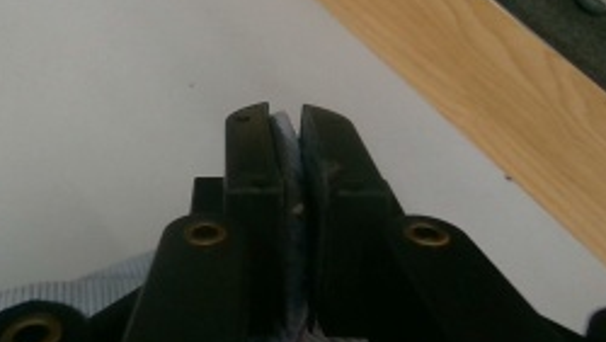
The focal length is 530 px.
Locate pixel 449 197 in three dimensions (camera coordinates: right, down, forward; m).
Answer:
(0.061, 0.011, 0.234)

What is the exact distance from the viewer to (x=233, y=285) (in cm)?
6.5

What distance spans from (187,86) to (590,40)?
1180 mm

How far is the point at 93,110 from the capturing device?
214 mm

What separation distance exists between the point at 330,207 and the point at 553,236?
0.186 meters

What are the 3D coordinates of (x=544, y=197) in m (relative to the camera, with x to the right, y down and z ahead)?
(0.113, 0.012, 0.268)

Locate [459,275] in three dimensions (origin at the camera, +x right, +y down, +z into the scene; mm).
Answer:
(19, 13, 69)

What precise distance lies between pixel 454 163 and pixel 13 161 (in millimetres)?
186

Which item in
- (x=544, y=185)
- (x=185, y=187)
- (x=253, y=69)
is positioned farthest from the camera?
(x=544, y=185)

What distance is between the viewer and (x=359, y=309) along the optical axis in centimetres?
8.7

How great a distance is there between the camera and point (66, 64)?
0.219 m

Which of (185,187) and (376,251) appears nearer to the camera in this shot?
(376,251)

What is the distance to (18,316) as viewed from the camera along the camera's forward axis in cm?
6.0

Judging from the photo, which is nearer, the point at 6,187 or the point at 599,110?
the point at 6,187

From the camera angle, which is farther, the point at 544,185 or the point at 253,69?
the point at 544,185

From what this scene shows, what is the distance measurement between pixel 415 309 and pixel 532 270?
0.182m

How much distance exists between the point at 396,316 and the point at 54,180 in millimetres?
169

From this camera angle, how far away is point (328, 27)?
0.255 metres

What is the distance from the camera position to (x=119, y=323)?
0.218ft

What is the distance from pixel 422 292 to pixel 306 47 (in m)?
0.197

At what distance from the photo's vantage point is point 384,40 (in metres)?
0.284

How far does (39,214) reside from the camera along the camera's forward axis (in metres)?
0.194

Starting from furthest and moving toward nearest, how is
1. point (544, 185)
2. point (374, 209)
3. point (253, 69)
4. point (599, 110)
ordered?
1. point (599, 110)
2. point (544, 185)
3. point (253, 69)
4. point (374, 209)
